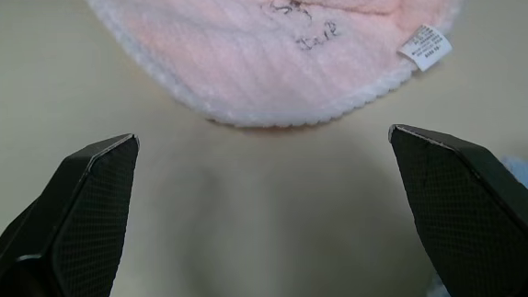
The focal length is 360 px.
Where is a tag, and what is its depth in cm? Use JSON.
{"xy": [424, 46], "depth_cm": 20.7}
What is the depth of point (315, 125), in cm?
17.6
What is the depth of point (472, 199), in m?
0.068
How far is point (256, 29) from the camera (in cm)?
20.9
